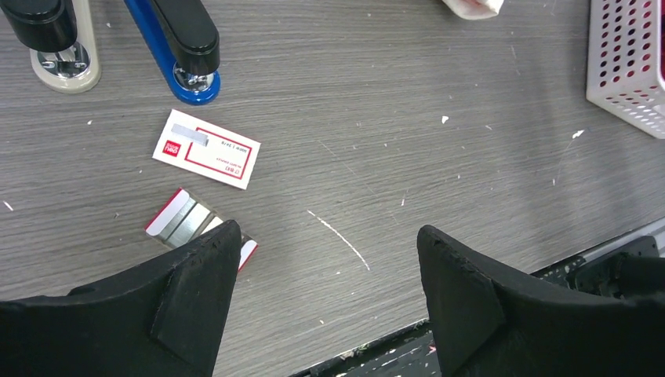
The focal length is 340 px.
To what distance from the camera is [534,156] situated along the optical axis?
0.414 metres

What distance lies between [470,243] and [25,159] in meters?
0.381

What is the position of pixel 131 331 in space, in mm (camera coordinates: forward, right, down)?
(68, -41, 28)

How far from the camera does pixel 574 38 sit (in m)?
0.474

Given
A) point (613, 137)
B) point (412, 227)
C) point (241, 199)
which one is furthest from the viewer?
point (613, 137)

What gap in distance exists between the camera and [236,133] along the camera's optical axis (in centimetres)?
27.0

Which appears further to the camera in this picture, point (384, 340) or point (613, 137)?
point (613, 137)

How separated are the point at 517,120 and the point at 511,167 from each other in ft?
0.199

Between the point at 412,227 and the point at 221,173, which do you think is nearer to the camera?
the point at 221,173

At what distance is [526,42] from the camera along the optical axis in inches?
16.90

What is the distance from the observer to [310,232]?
0.288m

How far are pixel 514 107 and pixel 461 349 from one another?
0.389 meters

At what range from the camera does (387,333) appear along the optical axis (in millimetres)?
309

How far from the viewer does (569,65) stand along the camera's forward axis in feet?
1.521

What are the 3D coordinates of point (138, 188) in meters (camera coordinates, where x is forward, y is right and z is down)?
(0.239, -0.137, -0.001)

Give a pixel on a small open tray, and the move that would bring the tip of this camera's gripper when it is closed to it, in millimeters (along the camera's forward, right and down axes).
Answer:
(161, 217), offset (84, -116, 1)

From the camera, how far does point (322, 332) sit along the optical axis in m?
0.284
